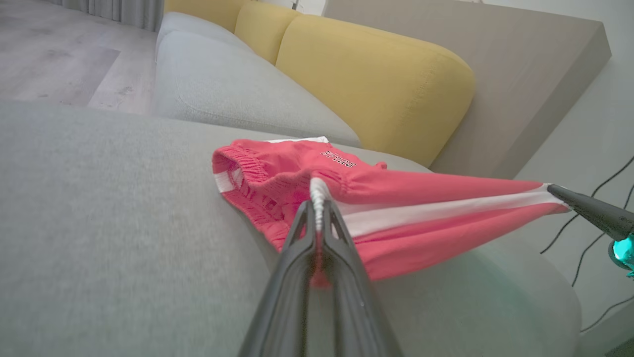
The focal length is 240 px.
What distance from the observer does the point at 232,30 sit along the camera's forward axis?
229.3cm

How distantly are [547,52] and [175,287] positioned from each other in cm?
106.0

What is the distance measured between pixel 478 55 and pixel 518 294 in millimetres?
888

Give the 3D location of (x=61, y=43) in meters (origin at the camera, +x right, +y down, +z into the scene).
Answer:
(-1.606, -0.915, 1.409)

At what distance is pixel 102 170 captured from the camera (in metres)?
0.195

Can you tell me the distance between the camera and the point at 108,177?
191mm

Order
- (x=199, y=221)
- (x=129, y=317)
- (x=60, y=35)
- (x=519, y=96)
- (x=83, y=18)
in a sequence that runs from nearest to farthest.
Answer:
(x=129, y=317) → (x=199, y=221) → (x=519, y=96) → (x=60, y=35) → (x=83, y=18)

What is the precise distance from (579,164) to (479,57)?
0.517 meters

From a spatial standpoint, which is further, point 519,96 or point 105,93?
point 105,93

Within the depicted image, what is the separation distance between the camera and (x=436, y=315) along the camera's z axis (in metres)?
0.214

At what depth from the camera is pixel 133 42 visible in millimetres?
2020

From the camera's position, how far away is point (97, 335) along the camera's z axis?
11.2 cm

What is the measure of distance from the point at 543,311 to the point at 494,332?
14.1 cm

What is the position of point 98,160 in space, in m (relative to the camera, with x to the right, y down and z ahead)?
(-0.188, -0.025, 0.202)

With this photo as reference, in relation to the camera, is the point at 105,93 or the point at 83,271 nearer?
the point at 83,271

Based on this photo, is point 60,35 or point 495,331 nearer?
point 495,331

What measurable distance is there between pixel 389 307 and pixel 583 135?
43.14 inches

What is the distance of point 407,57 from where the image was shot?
744 millimetres

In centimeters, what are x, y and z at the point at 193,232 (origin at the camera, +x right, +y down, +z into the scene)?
(-9.2, 3.2, 17.9)

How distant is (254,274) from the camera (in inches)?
6.77

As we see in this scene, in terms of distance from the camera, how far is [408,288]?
0.223 meters

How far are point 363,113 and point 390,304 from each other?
763 millimetres

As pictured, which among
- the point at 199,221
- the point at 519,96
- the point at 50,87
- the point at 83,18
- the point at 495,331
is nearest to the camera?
the point at 199,221
